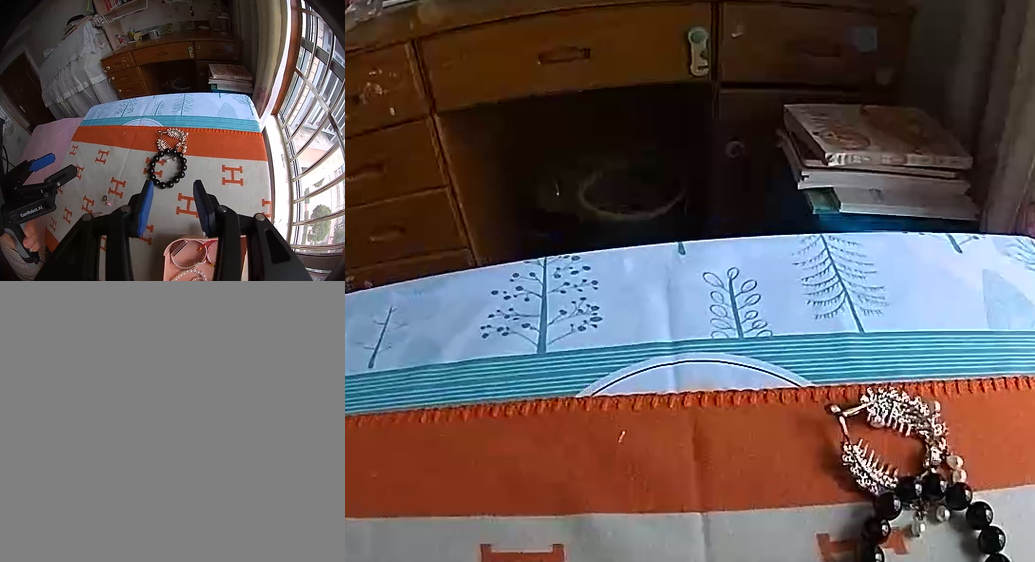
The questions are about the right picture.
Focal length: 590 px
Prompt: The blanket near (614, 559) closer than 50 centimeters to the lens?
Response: Yes

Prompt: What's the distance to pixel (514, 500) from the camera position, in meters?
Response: About 0.283 meters

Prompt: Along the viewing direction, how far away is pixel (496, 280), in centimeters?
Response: About 42.3 centimeters

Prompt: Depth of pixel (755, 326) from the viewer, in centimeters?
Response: About 37.8 centimeters

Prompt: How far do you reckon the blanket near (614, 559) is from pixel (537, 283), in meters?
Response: About 0.221 meters

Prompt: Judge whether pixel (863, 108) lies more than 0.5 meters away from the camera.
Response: Yes

